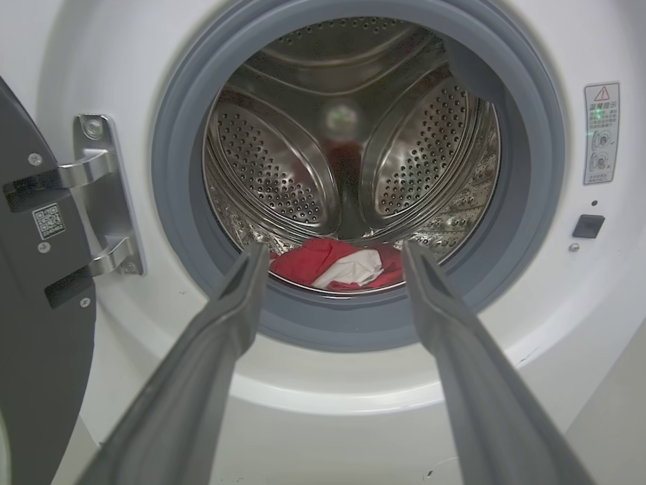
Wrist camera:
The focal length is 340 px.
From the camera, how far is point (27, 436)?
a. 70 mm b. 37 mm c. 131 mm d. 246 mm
d. 246 mm
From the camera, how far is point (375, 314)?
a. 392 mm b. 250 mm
a. 392 mm
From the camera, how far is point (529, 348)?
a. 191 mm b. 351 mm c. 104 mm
b. 351 mm
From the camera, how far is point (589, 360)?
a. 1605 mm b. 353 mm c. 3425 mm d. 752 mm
b. 353 mm
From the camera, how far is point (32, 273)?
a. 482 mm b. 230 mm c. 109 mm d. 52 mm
b. 230 mm
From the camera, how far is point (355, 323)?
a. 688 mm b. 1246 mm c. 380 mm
c. 380 mm
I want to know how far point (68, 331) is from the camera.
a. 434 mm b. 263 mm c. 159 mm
b. 263 mm
